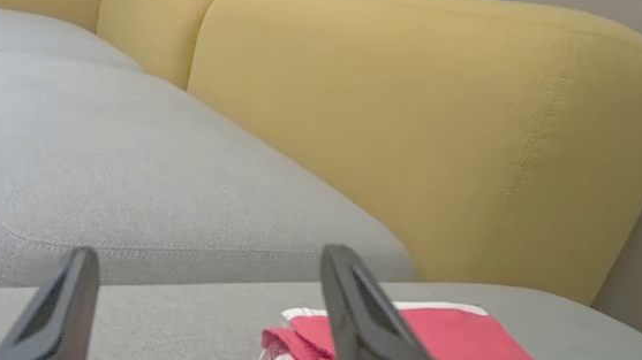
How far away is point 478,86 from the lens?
2.666ft

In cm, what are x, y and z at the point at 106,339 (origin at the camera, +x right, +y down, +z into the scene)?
(-12.4, 9.4, 30.8)

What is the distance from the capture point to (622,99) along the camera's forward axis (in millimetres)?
790

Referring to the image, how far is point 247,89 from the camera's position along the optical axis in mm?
1321

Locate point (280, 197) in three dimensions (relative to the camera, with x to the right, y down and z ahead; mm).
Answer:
(-54, 23, 750)

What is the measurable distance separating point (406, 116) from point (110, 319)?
0.653 m

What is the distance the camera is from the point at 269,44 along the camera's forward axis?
1274 mm

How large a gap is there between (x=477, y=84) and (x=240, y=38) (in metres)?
0.737

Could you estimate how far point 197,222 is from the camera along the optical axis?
2.014 feet

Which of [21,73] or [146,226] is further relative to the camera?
[21,73]

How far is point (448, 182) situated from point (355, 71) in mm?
295

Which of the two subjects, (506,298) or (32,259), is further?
(506,298)

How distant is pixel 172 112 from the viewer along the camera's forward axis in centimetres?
104.5

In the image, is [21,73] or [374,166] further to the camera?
[21,73]

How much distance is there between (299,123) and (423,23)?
0.309 metres

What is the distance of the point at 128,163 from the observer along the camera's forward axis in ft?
2.221

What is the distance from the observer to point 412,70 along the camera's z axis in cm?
91.0
